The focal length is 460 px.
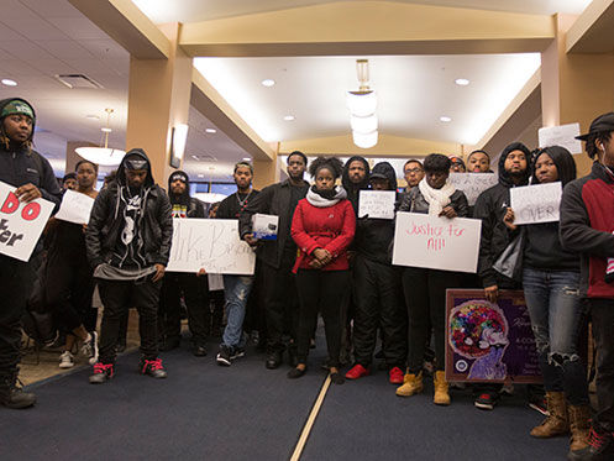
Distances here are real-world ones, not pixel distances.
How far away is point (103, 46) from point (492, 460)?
6.45 m

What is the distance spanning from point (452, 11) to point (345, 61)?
1.76m

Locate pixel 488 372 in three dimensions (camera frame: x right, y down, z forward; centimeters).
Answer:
(113, 89, 287)

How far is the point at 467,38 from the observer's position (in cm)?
532

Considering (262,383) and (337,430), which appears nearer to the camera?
(337,430)

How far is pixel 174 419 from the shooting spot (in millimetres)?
2371

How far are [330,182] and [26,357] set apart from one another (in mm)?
2756

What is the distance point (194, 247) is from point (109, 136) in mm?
8745

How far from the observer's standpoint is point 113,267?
3101 millimetres

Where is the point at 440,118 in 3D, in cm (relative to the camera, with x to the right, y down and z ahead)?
(265, -224, 916)

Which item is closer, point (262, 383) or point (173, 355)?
point (262, 383)

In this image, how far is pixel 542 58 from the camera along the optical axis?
5.56 meters

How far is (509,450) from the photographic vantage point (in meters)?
2.15

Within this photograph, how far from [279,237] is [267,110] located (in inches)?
239

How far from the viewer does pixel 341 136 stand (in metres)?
11.1

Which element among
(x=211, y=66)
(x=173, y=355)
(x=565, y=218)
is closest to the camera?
(x=565, y=218)

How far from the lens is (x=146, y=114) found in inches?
222

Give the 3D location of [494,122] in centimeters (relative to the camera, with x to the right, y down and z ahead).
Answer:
(356, -204, 875)

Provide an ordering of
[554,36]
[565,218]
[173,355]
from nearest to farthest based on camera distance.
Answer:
[565,218] < [173,355] < [554,36]

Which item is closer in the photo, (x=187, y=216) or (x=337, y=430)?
(x=337, y=430)

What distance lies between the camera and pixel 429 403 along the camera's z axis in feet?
9.34

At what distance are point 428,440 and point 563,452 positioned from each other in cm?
61

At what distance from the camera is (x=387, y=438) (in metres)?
2.24
